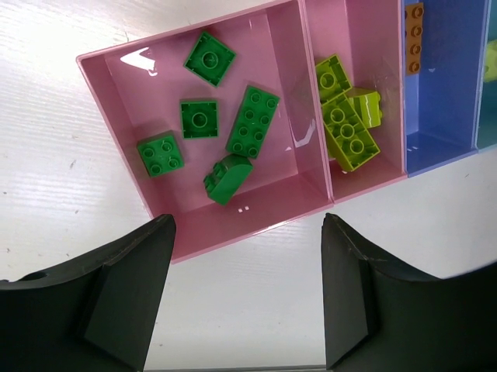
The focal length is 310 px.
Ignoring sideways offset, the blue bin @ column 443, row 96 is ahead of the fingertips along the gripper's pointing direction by 179 millimeters.
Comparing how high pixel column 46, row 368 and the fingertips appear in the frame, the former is lower.
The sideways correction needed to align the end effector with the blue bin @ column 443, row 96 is 196 millimeters to the right.
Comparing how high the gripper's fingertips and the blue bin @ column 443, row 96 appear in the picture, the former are lower.
